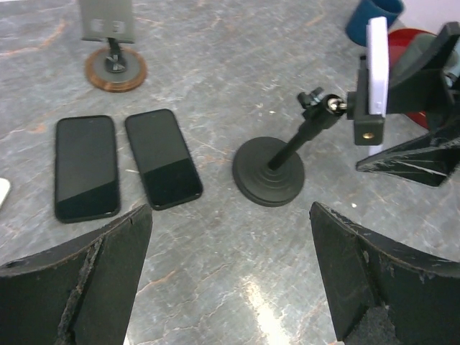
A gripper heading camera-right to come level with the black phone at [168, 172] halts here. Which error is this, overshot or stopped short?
overshot
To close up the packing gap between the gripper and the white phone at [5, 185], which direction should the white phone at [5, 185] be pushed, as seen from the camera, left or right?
right
